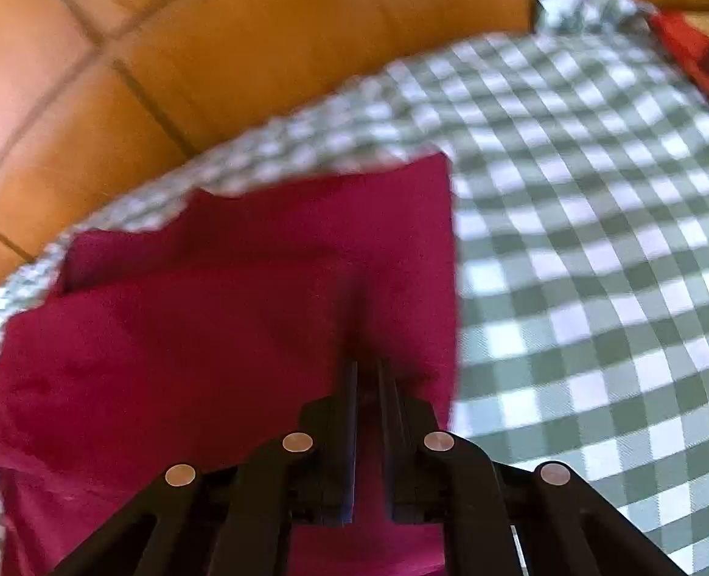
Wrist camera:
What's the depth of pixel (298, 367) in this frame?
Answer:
From where the picture was taken, pixel (298, 367) is about 149 mm away.
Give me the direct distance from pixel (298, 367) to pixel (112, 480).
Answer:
The distance from pixel (298, 367) to pixel (112, 480) is 134 mm.
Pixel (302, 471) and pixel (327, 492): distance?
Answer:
In the real scene, pixel (302, 471) and pixel (327, 492) are separated by 8 mm, point to point.
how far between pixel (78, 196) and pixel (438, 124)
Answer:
A string stretched from pixel (78, 196) to pixel (438, 124) would measure 443 mm.
